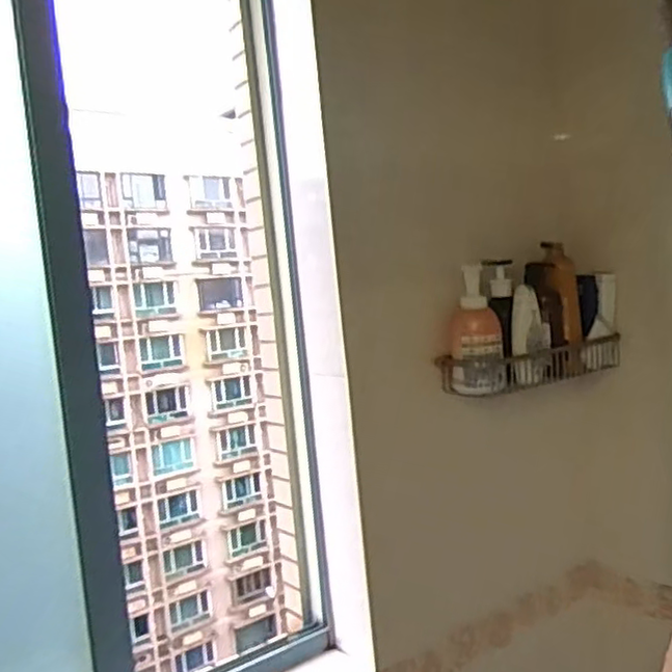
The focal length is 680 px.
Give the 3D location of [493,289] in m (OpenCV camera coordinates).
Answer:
(0.277, -0.080, 1.122)

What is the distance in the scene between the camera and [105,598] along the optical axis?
0.979 m

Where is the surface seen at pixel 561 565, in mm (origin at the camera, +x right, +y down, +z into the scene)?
(477, 475, 1359)

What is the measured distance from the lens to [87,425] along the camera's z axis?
970mm

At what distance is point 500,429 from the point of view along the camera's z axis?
1.252 m

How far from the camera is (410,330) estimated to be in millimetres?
1115

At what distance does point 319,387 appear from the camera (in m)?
1.072

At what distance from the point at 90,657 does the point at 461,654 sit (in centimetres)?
56.7

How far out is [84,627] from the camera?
970 mm

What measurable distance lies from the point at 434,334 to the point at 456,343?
0.066m

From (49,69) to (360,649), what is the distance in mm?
963

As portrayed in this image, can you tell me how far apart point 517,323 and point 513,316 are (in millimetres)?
14

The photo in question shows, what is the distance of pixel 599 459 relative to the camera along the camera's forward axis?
1.334 m

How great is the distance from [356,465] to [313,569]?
276 mm

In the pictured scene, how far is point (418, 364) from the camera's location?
1.122m

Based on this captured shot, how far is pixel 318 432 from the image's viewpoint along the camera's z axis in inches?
42.87

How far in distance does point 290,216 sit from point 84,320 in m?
0.349

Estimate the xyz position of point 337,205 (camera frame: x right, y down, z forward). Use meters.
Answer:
(0.011, -0.198, 1.028)
